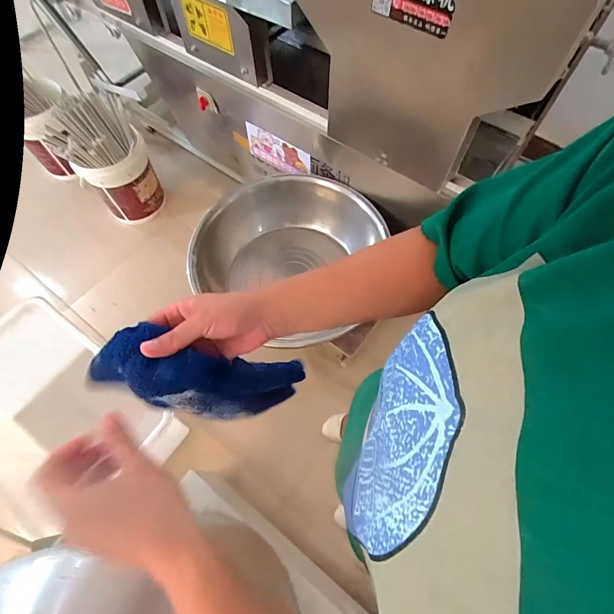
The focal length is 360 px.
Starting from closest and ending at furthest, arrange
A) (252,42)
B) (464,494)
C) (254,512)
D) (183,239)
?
(464,494)
(252,42)
(254,512)
(183,239)

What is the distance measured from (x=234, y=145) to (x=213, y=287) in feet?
2.445

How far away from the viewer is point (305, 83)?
1.405 metres

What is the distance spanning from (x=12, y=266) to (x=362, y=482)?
72.07 inches

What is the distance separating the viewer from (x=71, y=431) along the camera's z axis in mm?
1277

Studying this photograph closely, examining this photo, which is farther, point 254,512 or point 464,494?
point 254,512

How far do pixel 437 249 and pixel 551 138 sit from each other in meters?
1.875

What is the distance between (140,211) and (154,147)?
1.508ft

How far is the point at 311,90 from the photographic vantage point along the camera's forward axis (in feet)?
4.662

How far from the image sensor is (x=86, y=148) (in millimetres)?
1259

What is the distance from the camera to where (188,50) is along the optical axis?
1213 millimetres

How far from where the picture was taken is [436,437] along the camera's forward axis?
211 millimetres

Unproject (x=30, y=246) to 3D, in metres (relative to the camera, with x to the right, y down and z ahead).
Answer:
(-1.167, -0.253, 1.515)

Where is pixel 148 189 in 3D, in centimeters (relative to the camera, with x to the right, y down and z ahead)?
(-67.7, -50.2, 153.6)

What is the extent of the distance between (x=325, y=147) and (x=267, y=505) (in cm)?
118.1

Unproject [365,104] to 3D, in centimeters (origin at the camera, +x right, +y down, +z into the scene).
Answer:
(16.6, -57.7, 102.4)

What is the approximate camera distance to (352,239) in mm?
1333

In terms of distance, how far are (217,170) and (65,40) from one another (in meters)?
0.856

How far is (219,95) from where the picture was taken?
51.95 inches

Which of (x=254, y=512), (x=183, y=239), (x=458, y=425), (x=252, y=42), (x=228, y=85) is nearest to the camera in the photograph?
(x=458, y=425)

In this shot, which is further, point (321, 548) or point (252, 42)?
point (321, 548)

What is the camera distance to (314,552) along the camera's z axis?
111.4 centimetres
